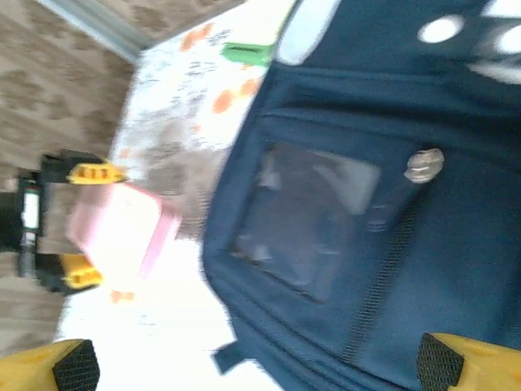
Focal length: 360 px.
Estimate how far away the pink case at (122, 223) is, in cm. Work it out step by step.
Physical size ≈ 9.4 cm
Opposite edges: (100, 272), (139, 188)
Size in the image = √((139 − 100)² + (272 − 188)²) = 93 px
Depth = focal length × physical size / size in the image = 360 × 9.4 / 93 = 36.4 cm
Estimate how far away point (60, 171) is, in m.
0.316
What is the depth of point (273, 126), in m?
0.230
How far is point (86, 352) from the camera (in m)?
0.086
